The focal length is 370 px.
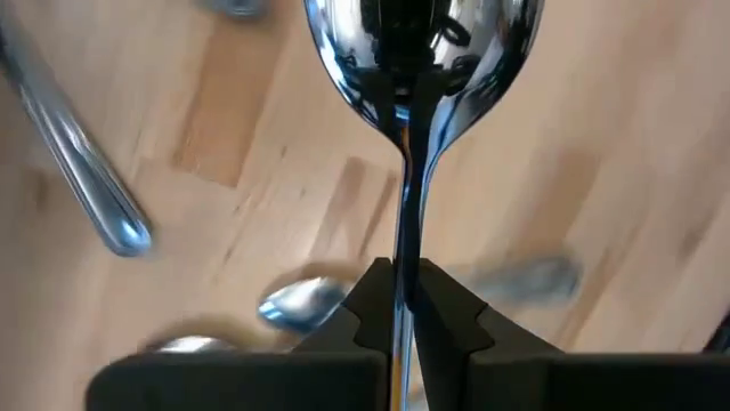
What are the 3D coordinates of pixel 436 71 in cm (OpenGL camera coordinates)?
(1.6, 3.1, -8.4)

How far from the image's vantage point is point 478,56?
0.084 metres

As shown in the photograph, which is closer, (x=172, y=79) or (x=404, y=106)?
(x=404, y=106)

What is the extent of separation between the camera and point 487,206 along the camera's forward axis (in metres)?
0.199

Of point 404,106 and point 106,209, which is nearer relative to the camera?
point 404,106

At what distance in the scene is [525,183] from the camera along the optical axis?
0.198 metres

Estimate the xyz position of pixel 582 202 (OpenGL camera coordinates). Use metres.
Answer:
(0.121, 0.003, -0.207)

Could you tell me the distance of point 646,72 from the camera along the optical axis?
0.191m

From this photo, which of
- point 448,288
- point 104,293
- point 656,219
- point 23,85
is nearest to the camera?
point 448,288

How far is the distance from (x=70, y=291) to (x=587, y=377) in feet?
0.718

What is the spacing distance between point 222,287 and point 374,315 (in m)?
0.143

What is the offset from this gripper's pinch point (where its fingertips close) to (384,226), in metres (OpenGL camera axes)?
(-0.001, 0.010, -0.083)

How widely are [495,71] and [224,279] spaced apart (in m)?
0.160

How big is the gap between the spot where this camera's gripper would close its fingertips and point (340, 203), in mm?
83

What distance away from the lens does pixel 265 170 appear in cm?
17.5

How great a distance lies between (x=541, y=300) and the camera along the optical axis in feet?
0.726

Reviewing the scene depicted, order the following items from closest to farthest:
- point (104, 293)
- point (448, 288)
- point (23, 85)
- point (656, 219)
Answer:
point (448, 288) → point (23, 85) → point (104, 293) → point (656, 219)

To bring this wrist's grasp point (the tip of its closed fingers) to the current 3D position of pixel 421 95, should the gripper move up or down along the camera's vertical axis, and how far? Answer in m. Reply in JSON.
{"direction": "up", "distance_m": 0.046}

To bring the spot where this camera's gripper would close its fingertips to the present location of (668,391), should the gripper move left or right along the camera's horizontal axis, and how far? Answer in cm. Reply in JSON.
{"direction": "right", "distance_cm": 1.9}

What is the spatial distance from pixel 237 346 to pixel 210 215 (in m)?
0.075

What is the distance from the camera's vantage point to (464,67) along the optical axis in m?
0.085

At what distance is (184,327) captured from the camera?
0.627 ft

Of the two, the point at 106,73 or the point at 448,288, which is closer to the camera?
the point at 448,288

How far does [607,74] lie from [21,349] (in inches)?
12.80

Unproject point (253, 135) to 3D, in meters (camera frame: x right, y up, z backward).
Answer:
(-0.053, 0.034, -0.170)

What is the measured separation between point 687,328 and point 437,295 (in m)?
0.269

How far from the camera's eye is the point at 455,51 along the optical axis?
3.28 inches
